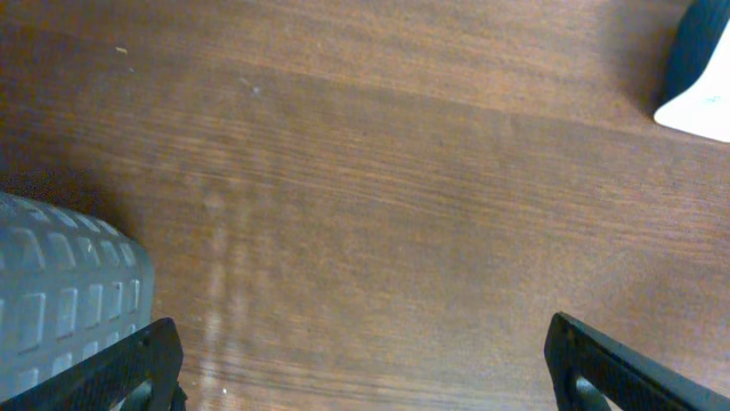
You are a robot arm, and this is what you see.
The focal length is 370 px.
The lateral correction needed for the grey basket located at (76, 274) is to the left.
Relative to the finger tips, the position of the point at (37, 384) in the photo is lower.
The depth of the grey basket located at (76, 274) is 0.206 meters.
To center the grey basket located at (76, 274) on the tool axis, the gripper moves 0.162 meters left and 0.053 meters down.
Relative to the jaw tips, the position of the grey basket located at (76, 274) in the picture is higher.
